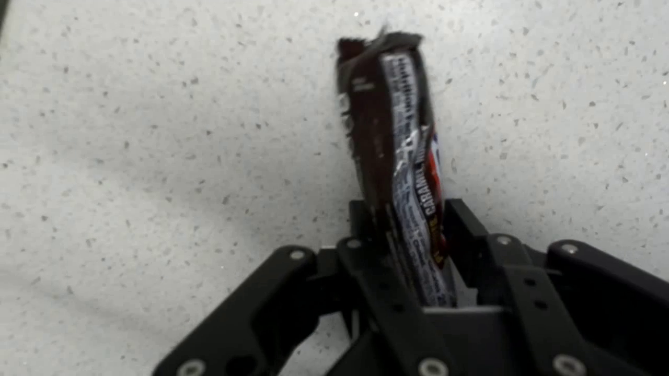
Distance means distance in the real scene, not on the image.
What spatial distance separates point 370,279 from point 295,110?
8.6 cm

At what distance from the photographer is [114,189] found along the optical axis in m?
0.170

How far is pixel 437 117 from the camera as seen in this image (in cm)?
16.3

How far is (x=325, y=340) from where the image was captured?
195 mm

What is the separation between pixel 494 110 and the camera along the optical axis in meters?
0.162

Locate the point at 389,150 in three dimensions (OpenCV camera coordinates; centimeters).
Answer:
(1.8, -1.1, 13.2)

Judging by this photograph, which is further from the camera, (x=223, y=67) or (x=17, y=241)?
(x=17, y=241)

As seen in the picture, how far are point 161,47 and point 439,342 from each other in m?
0.147

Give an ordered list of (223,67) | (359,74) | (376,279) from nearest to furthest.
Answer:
(376,279) < (359,74) < (223,67)

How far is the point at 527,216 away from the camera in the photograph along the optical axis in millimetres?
176

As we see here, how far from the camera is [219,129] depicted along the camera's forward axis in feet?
0.534

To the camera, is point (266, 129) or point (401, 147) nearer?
point (401, 147)

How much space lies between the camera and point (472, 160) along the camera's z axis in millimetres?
168

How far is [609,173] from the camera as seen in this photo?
171mm

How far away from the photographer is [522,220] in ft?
0.580

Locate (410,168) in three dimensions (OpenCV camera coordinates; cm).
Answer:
(2.6, -0.5, 13.6)

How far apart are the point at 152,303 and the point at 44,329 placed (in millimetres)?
57

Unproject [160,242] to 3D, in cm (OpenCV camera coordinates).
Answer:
(-8.3, 2.7, 17.8)

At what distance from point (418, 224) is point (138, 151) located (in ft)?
0.402

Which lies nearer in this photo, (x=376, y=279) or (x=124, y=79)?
(x=376, y=279)

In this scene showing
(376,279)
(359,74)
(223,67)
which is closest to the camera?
(376,279)

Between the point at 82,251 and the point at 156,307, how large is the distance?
4.3cm

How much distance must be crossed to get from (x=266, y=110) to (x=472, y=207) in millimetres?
102
